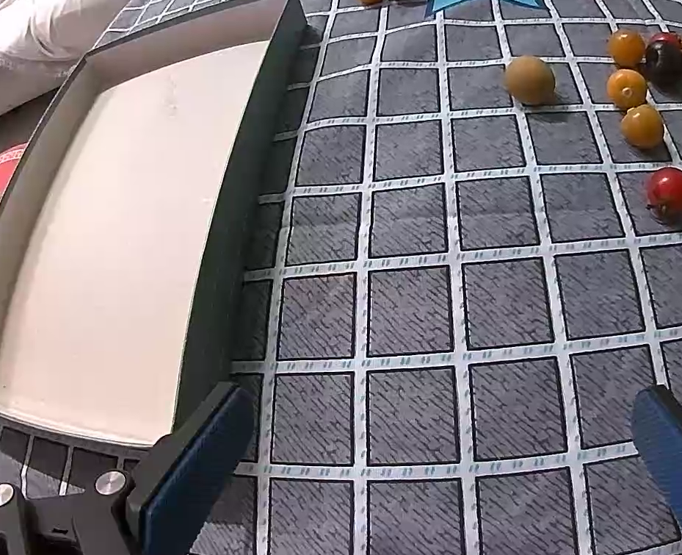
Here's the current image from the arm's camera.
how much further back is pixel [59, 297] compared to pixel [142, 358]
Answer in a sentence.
Pixel [59, 297] sits deeper in the scene than pixel [142, 358], by 3.5 centimeters.

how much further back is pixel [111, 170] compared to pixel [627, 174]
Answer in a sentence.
Pixel [111, 170] sits deeper in the scene than pixel [627, 174], by 9.5 centimeters.

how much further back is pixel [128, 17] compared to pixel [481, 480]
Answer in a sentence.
Pixel [128, 17] sits deeper in the scene than pixel [481, 480], by 26.3 centimeters.

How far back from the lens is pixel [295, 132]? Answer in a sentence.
The estimated depth of pixel [295, 132] from the camera is 24.1 centimeters.

